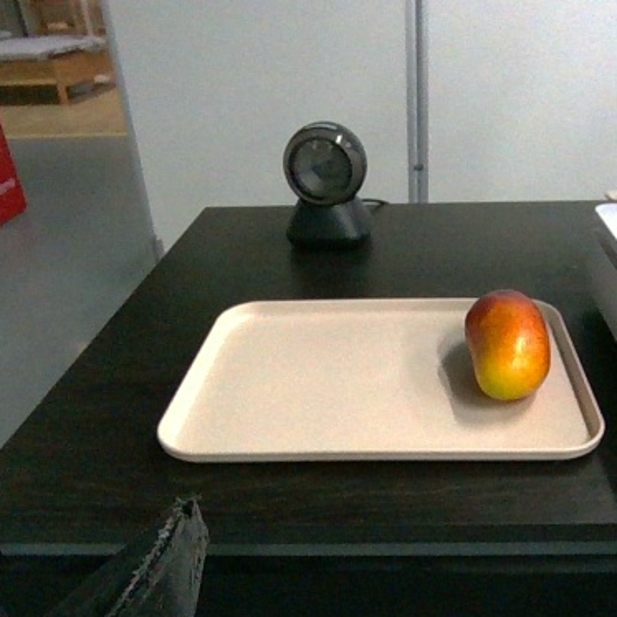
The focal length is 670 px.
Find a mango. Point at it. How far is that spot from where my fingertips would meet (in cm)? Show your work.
Where the fingertips would meet: pixel (465, 509), depth ≈ 10.0 cm
Mango: pixel (510, 346), depth ≈ 46.3 cm
Forward = object depth - fingertip depth = 46.3 - 10.0 = 36.3 cm
Right of the fingertips ≈ 6.2 cm
Down from the fingertips ≈ -3.1 cm
Distance = √(forward² + right² + down²) = √(36.3² + 6.2² + (-3.1)²) = 37.0 cm
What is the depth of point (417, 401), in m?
0.491
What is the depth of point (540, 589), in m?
0.397
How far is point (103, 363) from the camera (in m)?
0.549
